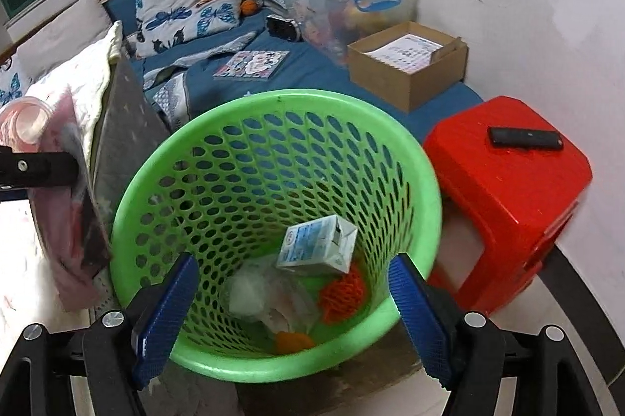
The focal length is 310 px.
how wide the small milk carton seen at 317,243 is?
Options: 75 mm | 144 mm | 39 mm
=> 75 mm
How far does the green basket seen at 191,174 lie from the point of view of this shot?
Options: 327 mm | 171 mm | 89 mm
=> 327 mm
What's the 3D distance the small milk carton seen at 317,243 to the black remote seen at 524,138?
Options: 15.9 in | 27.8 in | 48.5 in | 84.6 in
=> 15.9 in
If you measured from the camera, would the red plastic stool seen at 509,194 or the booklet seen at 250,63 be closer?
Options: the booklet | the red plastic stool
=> the red plastic stool
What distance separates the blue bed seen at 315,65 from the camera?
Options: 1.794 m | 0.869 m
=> 0.869 m
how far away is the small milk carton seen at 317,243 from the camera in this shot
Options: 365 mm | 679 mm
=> 365 mm
